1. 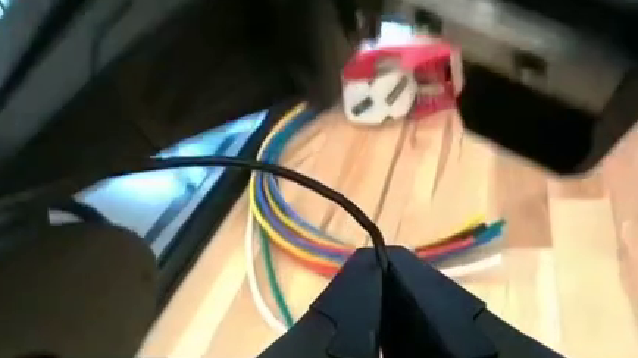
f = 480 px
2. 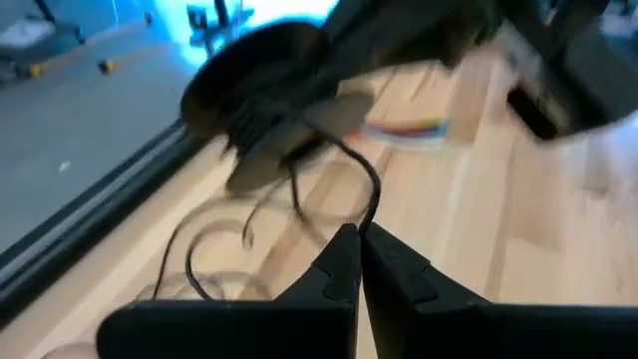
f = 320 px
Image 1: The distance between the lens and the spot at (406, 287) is 0.08 m.
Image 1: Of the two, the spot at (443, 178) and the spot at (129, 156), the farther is the spot at (443, 178).
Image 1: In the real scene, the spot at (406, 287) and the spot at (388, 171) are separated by 0.36 m, point to point.
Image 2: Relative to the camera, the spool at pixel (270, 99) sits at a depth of 0.12 m.
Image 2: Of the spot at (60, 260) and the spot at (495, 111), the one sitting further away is the spot at (495, 111).
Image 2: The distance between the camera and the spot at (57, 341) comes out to 0.22 m.
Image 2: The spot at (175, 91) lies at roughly 2.07 m from the camera.
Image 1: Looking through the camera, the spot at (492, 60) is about 0.10 m away.
